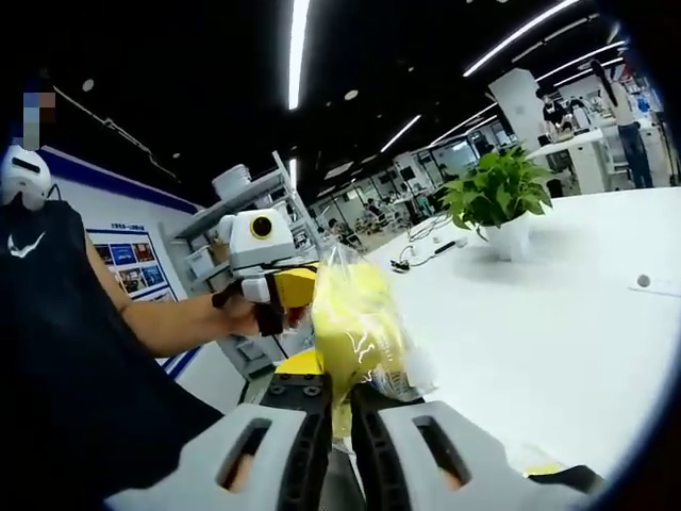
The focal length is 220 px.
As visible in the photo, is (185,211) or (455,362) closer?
(455,362)

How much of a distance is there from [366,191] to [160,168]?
4.70m

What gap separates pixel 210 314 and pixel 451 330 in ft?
1.60

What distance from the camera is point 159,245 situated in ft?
5.67

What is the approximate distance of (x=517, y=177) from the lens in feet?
1.41

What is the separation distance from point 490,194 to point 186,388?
2123 mm

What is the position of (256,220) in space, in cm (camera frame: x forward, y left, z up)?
(24.1, 9.7, 3.5)

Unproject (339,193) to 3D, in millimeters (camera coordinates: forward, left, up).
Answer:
(5676, 55, 1523)

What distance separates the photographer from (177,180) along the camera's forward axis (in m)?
2.55

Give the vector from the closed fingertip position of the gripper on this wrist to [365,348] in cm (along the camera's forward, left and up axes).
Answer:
(-4.6, 0.2, 1.7)

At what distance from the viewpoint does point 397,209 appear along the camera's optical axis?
18.333ft

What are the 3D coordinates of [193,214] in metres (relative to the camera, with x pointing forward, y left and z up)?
(2.809, 2.246, 0.565)

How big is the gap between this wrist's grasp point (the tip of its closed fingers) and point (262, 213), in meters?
0.19

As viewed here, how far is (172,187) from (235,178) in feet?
4.41

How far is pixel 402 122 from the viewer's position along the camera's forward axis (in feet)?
14.42

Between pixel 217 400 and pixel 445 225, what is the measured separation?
2.27m

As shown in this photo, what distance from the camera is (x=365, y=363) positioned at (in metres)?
0.08

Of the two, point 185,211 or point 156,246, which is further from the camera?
point 185,211

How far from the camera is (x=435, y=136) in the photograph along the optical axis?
16.186ft

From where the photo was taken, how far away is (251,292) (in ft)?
0.62

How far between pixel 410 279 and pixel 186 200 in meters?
3.34

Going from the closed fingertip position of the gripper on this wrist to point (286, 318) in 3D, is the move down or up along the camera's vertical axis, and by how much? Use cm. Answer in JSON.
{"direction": "down", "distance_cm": 2.7}

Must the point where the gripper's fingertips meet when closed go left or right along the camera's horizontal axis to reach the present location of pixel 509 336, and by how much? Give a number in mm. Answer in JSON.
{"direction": "right", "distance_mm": 309}

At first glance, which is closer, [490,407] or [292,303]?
[292,303]

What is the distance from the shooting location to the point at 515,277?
18.03 inches

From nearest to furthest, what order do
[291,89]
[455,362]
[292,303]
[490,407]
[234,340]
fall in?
[292,303], [490,407], [455,362], [291,89], [234,340]

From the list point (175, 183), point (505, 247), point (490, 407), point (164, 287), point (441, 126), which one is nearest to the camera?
point (490, 407)
